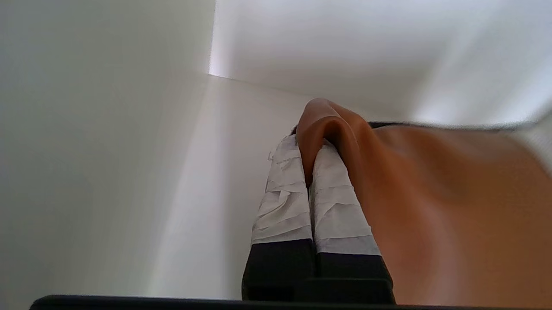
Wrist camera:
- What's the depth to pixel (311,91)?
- 0.60 m
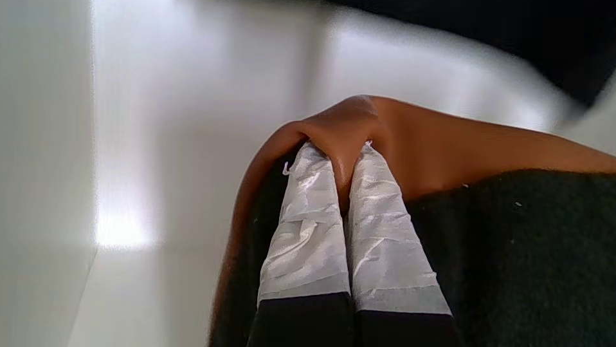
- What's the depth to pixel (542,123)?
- 0.73 m
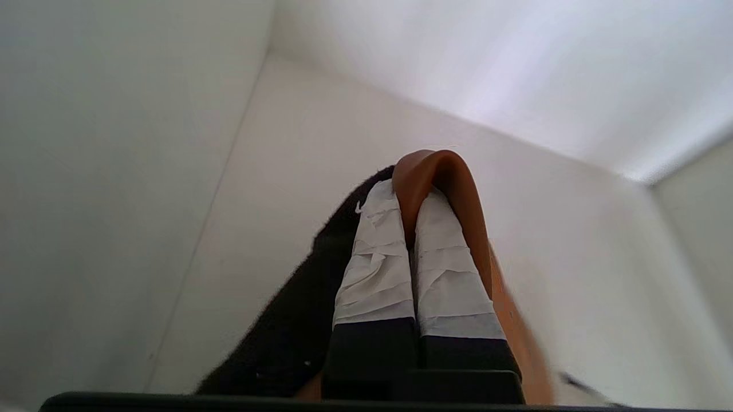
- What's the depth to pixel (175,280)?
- 0.31 m
